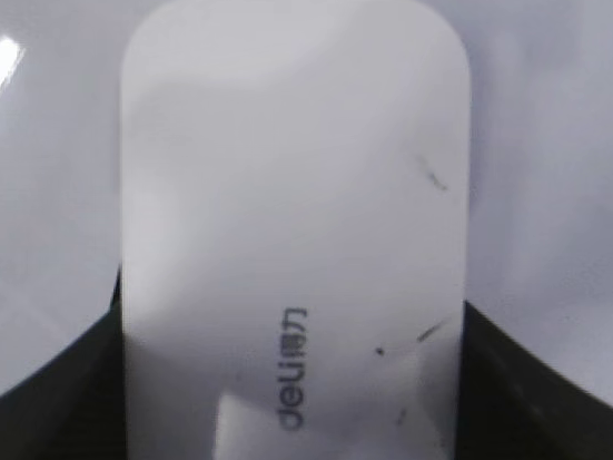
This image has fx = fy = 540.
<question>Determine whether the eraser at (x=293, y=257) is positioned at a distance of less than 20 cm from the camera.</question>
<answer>Yep.</answer>
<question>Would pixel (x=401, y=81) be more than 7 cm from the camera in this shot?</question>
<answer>Yep.</answer>
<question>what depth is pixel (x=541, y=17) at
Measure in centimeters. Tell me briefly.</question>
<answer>Close to 13.5 cm.</answer>
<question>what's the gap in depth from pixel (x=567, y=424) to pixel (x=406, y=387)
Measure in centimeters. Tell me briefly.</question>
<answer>It's 2.6 cm farther away.</answer>
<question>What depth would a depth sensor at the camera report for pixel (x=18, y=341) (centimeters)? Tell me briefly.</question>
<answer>Close to 14.9 cm.</answer>
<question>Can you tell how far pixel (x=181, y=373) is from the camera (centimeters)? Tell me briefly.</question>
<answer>About 9.8 cm from the camera.</answer>
